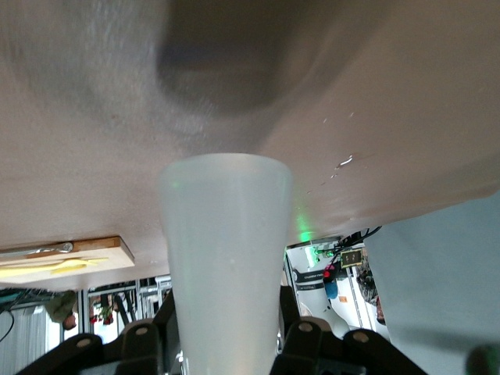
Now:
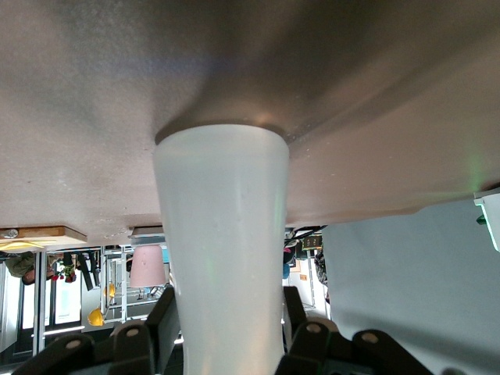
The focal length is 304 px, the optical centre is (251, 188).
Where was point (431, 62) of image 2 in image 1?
out of view
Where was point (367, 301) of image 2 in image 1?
[429, 312]
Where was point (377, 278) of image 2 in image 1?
[437, 285]
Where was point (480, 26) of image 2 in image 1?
out of view
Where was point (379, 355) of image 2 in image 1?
on the gripper
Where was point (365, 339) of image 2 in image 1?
on the gripper
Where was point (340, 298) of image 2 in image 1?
[396, 313]
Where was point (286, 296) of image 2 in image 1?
on the gripper
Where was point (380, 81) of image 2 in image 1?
out of view
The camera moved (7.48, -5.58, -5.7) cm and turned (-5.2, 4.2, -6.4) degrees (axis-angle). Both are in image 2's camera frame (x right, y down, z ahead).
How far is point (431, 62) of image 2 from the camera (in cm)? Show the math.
Same point in image 1: out of view, so can't triangulate
Estimated depth ~ 9.6 cm
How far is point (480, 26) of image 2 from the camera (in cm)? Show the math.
Same point in image 1: out of view, so can't triangulate
Estimated depth ~ 8.1 cm
